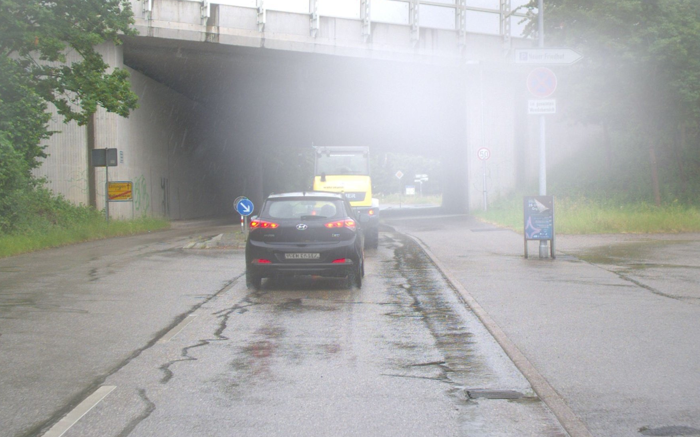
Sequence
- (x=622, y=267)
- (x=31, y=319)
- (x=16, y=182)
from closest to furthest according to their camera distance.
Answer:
(x=31, y=319)
(x=622, y=267)
(x=16, y=182)

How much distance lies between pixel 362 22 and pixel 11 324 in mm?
44378

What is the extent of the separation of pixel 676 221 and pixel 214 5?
74.6ft

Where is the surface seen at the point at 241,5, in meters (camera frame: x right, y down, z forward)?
(-4.40, -8.55, 55.44)

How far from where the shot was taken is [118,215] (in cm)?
4997

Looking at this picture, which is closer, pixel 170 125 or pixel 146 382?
pixel 146 382

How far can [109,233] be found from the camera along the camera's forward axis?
1666 inches

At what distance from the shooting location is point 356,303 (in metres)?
17.9

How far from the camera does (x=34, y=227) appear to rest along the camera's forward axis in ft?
121

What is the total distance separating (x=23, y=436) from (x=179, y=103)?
57256 mm

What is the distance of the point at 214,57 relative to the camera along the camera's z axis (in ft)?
187

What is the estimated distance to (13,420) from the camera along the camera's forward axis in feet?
28.5

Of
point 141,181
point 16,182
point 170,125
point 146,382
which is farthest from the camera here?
point 170,125

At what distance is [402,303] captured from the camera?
17.8m

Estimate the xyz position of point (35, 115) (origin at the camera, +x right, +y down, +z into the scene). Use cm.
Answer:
(-877, -285, 3820)

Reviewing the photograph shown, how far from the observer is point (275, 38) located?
56.1m

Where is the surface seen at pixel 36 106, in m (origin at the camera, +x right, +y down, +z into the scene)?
(-8.47, -3.00, 36.98)

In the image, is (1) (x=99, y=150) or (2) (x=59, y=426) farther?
(1) (x=99, y=150)

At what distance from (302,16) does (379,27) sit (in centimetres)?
357

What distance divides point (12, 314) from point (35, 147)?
21.4m

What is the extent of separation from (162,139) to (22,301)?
4307cm

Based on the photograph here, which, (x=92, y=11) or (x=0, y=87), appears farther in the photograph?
(x=92, y=11)

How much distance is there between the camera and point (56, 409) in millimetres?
9252
